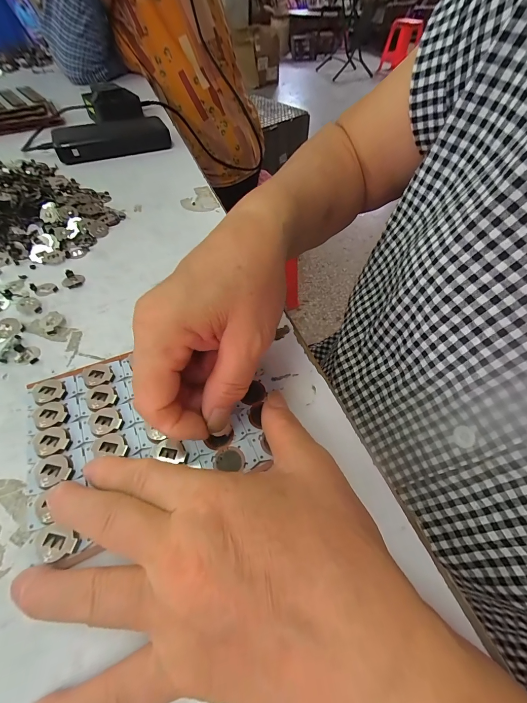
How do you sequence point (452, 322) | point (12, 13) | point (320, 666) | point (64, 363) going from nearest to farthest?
point (320, 666)
point (452, 322)
point (64, 363)
point (12, 13)

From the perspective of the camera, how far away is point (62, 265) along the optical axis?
0.28 m

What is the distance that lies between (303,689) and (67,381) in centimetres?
20.0

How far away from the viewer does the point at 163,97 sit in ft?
2.17

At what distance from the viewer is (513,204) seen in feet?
0.47

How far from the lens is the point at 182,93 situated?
2.179 feet

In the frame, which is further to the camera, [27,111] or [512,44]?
[27,111]

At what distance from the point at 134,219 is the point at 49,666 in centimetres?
35.2

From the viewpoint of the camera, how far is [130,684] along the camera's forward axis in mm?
108

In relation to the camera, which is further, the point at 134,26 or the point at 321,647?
the point at 134,26

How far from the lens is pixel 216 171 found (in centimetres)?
76.3

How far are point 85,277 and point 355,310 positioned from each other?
0.24 meters

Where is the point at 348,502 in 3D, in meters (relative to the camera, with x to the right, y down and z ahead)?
(0.035, 0.062, 0.121)

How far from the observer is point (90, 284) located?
26.3cm

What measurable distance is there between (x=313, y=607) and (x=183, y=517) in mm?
55

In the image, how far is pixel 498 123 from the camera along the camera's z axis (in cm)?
16.1

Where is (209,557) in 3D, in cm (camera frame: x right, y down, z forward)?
(-2.0, 7.5, 10.8)

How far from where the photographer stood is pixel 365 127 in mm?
242

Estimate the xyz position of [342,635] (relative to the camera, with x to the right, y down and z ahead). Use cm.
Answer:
(2.4, 8.6, 8.9)

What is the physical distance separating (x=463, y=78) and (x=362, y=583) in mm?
268

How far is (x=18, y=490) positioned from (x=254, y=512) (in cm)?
14.0

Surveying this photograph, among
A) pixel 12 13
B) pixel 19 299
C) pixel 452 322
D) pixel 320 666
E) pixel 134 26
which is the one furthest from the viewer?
pixel 12 13

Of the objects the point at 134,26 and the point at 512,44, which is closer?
the point at 512,44
